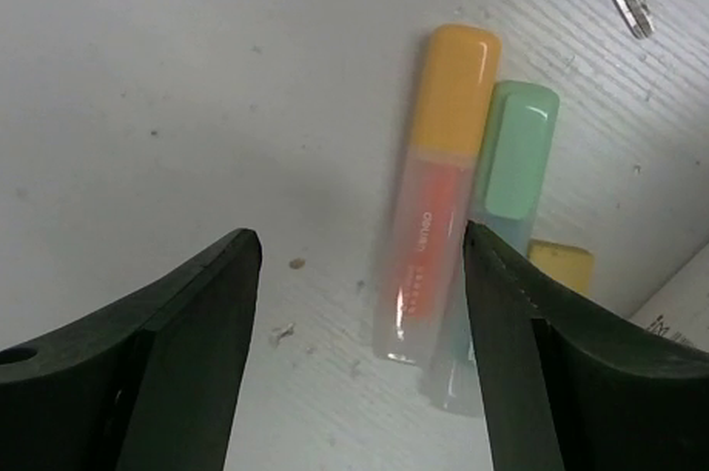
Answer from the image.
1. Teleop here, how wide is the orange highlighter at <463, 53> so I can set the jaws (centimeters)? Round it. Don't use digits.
Two centimetres.
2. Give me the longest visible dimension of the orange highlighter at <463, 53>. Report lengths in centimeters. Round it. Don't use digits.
Twelve centimetres.
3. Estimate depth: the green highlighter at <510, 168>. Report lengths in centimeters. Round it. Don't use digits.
Twenty centimetres.
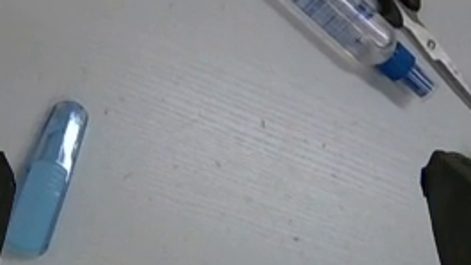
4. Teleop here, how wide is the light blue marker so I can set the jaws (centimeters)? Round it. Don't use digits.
Two centimetres.
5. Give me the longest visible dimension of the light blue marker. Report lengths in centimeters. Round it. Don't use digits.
Eight centimetres.
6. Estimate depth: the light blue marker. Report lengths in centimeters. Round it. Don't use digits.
Thirty-six centimetres.
